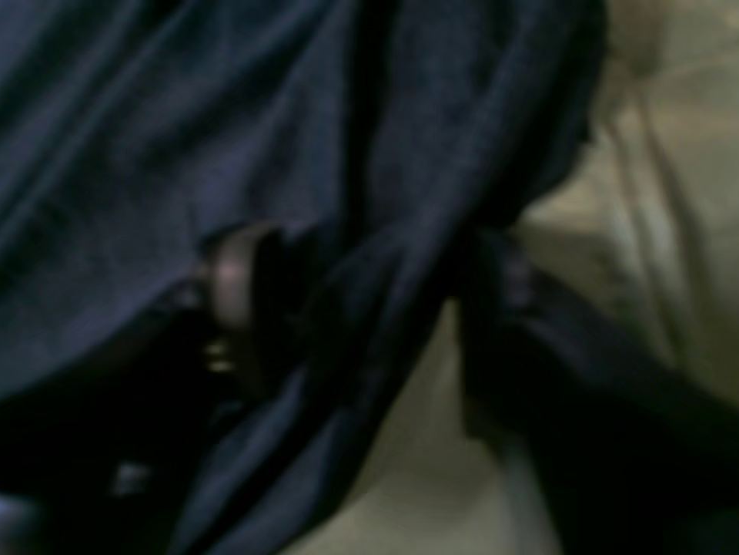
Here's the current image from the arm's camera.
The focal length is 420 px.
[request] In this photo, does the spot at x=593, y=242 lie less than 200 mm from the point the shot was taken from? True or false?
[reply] true
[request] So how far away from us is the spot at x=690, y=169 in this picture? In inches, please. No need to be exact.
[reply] 4 in
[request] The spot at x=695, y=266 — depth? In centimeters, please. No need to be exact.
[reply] 9 cm
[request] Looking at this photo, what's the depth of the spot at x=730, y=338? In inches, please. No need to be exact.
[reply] 4 in
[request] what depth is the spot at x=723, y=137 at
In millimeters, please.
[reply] 101 mm
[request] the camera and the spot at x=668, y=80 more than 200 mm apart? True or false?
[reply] false
